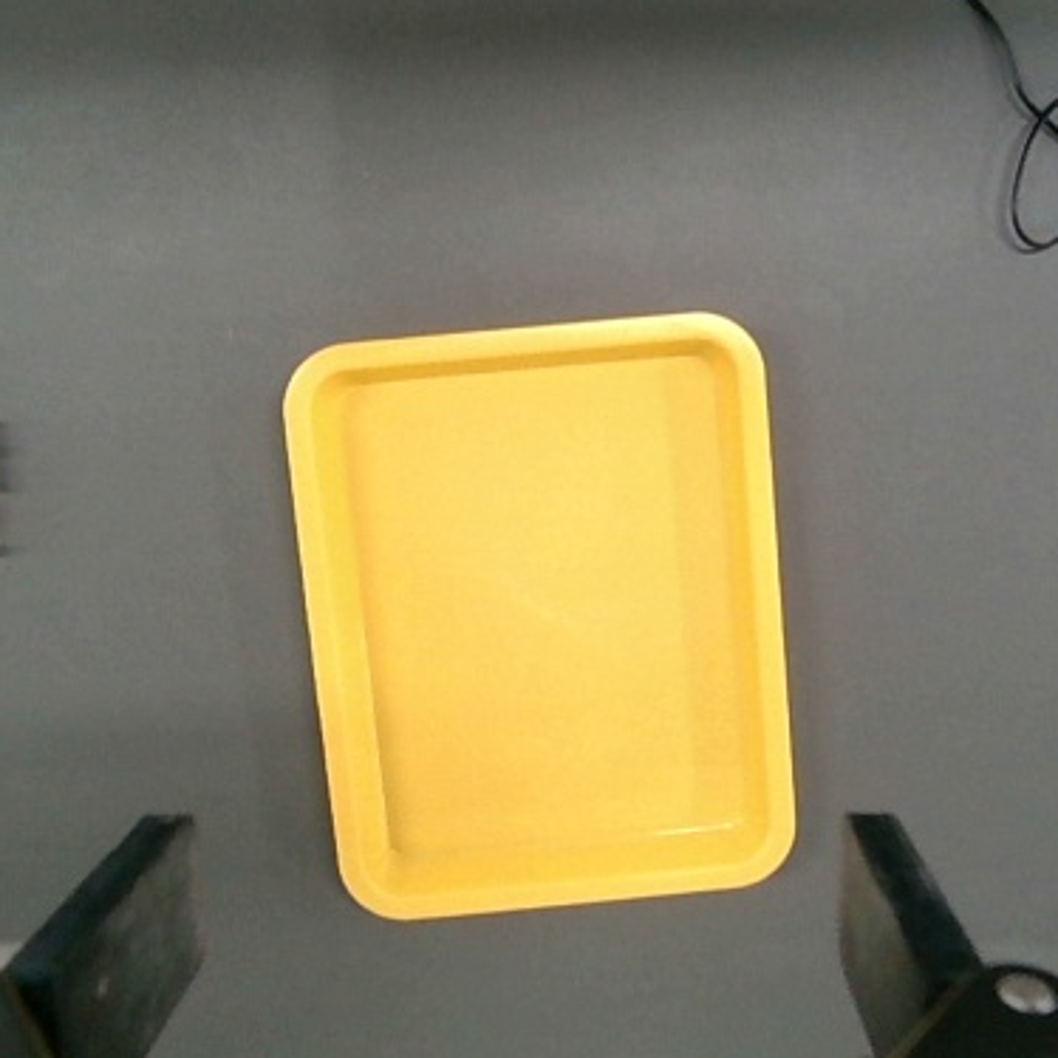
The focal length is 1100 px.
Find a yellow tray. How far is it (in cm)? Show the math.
Location: (536, 507)
Edge pixels: (518, 330), (572, 899)
Size in the image = √((572 - 518)² + (899 - 330)²) = 572 px
True size ≈ 33.3 cm
Depth = focal length × true size / size in the image = 1100 × 33.3 / 572 = 64.0 cm
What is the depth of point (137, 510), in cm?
63.9
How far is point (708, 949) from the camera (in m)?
0.673
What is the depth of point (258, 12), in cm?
61.1
